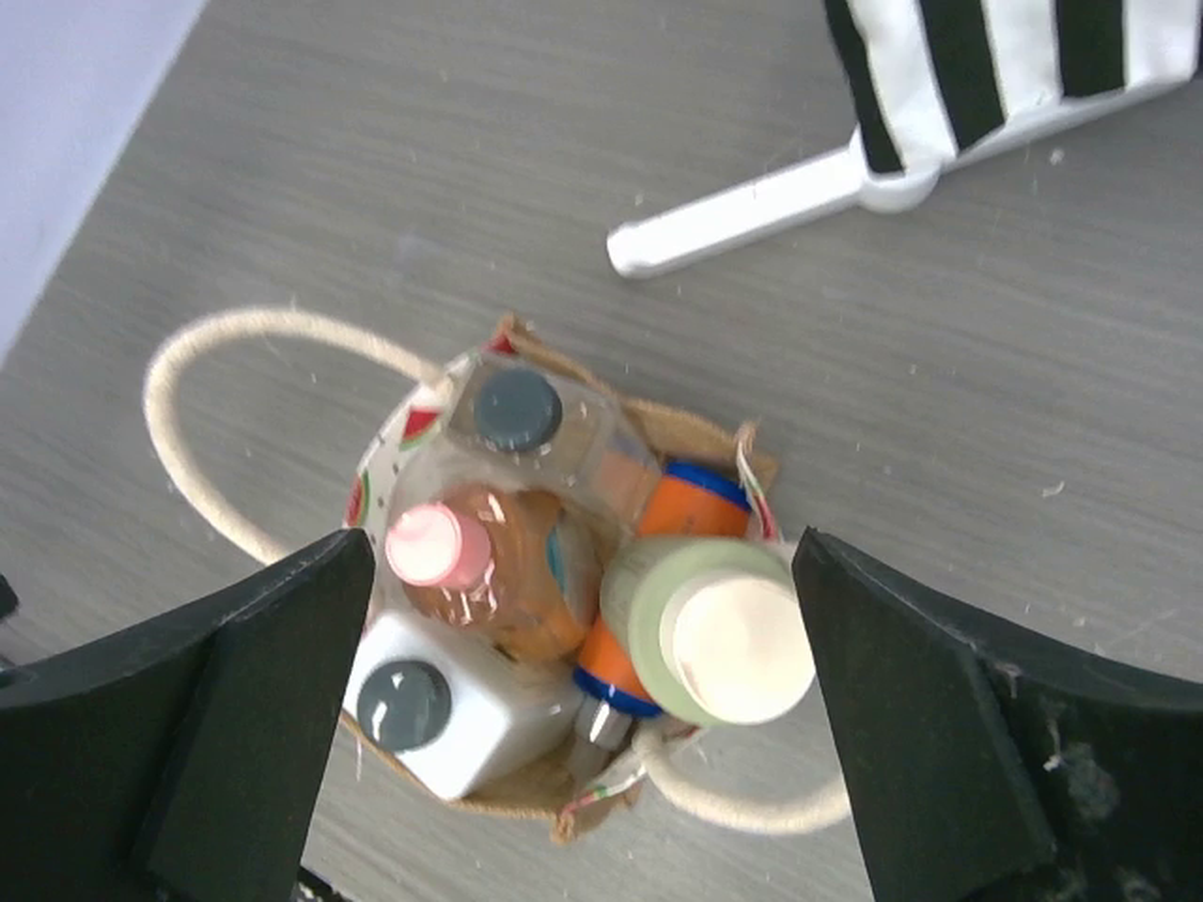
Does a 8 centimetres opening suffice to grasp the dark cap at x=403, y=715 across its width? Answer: Yes.
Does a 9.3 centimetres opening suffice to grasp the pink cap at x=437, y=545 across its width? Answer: Yes.
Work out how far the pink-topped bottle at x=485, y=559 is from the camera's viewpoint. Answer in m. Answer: 0.293 metres.
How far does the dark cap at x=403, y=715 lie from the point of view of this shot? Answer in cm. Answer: 28.1 centimetres from the camera.
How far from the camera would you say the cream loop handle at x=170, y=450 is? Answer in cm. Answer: It's about 27.1 centimetres away.
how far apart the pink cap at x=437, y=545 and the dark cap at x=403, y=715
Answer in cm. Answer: They're about 6.9 centimetres apart.
